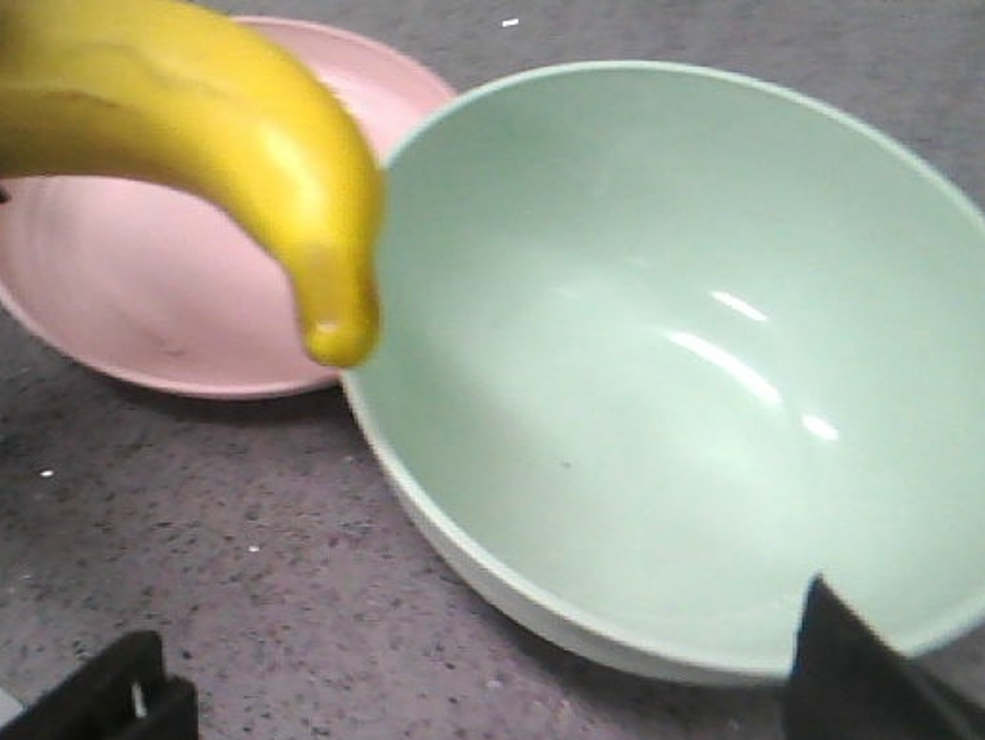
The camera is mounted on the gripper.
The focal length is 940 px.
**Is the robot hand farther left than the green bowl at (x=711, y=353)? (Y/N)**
Y

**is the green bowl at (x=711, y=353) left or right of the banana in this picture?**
right

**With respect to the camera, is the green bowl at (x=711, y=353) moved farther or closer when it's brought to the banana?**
closer

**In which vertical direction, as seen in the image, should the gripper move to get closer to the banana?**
up

